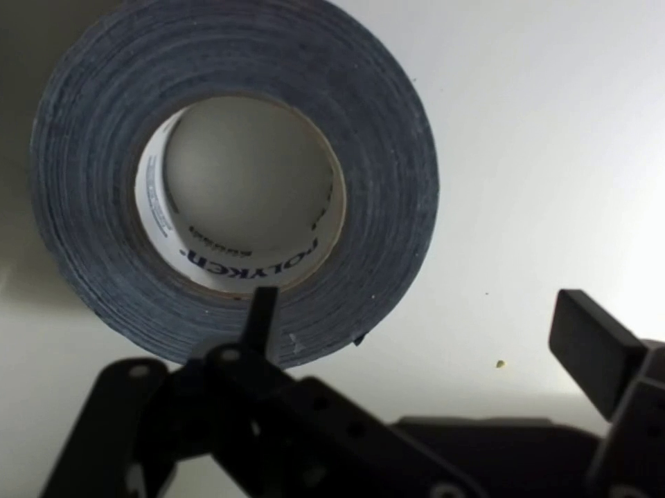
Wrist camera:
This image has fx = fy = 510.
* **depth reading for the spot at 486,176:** 9.6 in
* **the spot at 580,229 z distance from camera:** 10.1 in
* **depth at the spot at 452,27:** 8.7 in
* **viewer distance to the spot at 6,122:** 8.9 in
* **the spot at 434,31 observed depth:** 8.7 in
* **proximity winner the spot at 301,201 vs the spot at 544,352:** the spot at 301,201
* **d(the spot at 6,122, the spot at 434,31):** 7.7 in
